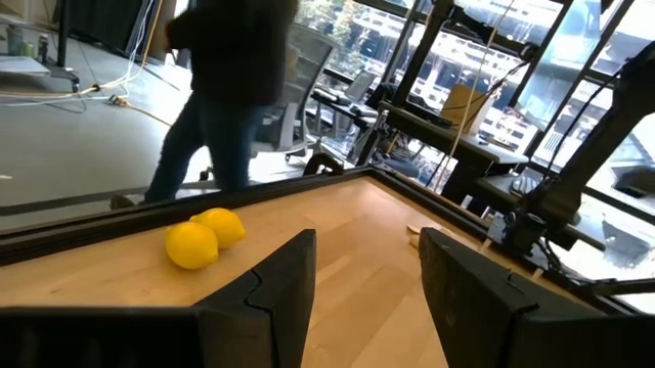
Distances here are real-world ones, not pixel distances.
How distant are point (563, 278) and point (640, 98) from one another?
1.140 ft

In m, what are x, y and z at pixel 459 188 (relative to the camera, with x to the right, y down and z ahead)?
(0.410, 0.004, 1.056)

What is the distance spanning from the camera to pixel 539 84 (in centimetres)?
92.6

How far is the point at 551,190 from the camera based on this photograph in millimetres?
639

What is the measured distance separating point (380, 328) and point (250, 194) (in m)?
0.26

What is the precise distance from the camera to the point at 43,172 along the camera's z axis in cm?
171.7

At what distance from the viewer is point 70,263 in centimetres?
27.3

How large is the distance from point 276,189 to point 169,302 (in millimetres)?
279

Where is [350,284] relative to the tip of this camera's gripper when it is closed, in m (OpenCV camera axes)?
(0.014, 0.100, 0.296)

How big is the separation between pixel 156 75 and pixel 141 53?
0.30m

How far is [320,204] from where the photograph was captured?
1.895ft

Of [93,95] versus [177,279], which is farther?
[93,95]

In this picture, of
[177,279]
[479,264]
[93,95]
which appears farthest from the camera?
[93,95]

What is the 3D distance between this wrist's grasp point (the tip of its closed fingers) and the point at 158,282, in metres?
0.25

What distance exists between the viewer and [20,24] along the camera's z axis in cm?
295.9

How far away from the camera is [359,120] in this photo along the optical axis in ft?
6.78

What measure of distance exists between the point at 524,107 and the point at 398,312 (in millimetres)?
800

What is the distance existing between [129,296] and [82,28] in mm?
4741

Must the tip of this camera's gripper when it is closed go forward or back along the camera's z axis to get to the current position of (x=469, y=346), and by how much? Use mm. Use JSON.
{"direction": "back", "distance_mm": 43}

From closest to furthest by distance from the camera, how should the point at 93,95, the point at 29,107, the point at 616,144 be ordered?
the point at 616,144, the point at 29,107, the point at 93,95

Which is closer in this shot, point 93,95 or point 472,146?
point 472,146

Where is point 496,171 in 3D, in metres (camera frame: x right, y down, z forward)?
(0.549, -0.054, 1.090)

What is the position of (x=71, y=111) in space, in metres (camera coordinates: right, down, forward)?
(-1.929, -0.562, 2.438)

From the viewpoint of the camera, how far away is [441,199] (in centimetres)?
82.2

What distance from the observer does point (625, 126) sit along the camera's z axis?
0.56m

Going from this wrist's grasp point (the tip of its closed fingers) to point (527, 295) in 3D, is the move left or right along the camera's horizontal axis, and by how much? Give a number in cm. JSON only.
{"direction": "right", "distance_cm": 2.8}

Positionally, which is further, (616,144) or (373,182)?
(373,182)
